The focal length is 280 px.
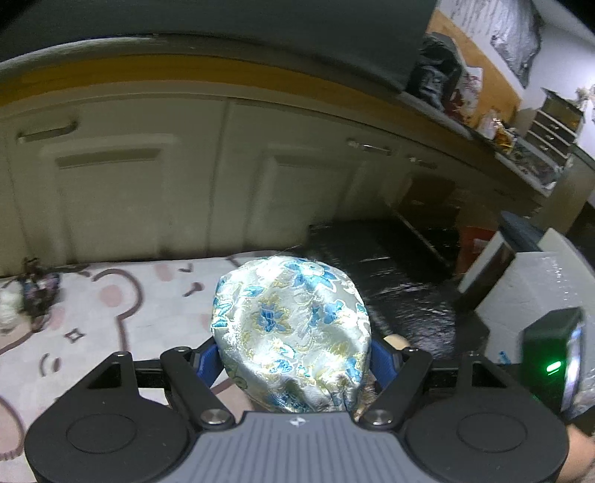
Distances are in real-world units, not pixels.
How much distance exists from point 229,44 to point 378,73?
225 mm

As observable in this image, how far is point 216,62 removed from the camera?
0.833ft

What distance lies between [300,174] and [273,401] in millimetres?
422

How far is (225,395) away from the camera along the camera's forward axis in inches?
12.68

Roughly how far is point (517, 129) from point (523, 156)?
300mm

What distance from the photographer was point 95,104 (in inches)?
9.33

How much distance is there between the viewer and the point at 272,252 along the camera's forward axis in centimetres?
55.9

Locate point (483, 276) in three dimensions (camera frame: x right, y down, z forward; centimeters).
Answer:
(41.1, 0.8, 52.1)

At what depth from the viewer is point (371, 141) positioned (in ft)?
1.54

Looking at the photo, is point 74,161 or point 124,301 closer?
point 74,161

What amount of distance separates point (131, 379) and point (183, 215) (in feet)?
1.32

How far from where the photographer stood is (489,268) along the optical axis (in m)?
0.51

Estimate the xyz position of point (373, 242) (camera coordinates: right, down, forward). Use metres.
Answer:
(0.148, -0.060, 0.539)

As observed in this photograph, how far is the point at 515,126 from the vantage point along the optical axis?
1.35 meters

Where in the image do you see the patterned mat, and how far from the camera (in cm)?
(123, 297), 37.7 cm

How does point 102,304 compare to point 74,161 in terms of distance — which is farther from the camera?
point 102,304

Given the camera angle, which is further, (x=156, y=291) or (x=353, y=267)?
(x=353, y=267)

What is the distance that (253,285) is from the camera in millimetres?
137
